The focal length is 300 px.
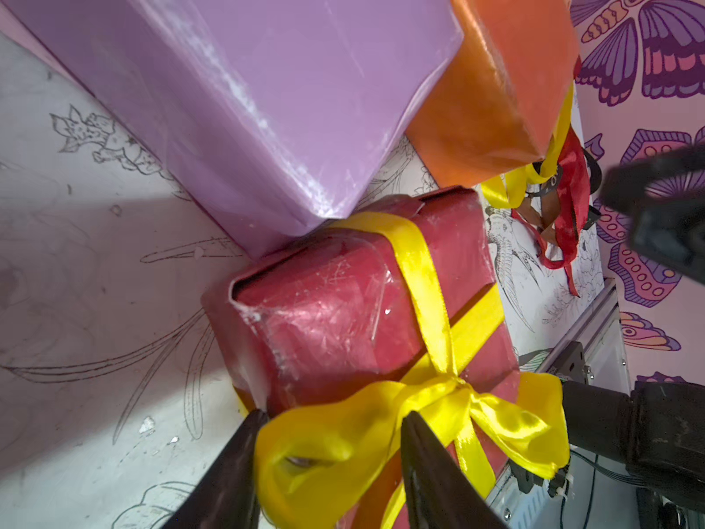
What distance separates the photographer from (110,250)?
0.398ft

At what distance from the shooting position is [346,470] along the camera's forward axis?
0.085 meters

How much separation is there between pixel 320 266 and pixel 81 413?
114mm

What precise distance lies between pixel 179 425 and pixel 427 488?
0.382ft

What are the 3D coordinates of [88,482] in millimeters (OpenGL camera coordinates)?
(-107, -83, -115)

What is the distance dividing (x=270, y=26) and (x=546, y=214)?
391 mm

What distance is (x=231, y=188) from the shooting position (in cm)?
10.9

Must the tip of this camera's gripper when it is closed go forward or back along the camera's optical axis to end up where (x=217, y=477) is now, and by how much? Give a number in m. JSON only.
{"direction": "back", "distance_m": 0.033}

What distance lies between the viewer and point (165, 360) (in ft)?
0.435

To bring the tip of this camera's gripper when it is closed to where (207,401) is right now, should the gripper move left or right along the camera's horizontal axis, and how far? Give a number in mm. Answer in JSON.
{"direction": "left", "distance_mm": 66}

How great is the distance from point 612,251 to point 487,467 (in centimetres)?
56.8

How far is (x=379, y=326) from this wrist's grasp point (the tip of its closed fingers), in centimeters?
3.4

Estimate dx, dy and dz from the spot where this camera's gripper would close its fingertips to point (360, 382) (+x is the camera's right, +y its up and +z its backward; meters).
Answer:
(0.008, 0.010, -0.009)

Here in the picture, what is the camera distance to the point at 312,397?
9.3 centimetres

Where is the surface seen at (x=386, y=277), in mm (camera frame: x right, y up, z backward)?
(12, -4, -112)

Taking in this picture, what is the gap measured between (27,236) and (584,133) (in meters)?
0.690

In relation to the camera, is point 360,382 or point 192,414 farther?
point 192,414

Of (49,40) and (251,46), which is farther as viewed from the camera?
(49,40)

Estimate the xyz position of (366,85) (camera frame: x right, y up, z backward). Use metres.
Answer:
(0.005, 0.062, -0.108)

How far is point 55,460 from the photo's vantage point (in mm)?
109

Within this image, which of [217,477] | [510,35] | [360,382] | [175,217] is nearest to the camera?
[217,477]

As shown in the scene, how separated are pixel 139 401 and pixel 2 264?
0.071 metres

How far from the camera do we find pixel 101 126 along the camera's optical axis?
0.120 meters

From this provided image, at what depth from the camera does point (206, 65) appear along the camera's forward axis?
74 millimetres

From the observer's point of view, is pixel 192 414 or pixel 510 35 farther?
pixel 510 35

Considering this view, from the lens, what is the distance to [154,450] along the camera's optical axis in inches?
5.07

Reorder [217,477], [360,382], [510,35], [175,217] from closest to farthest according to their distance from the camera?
[217,477] → [360,382] → [175,217] → [510,35]
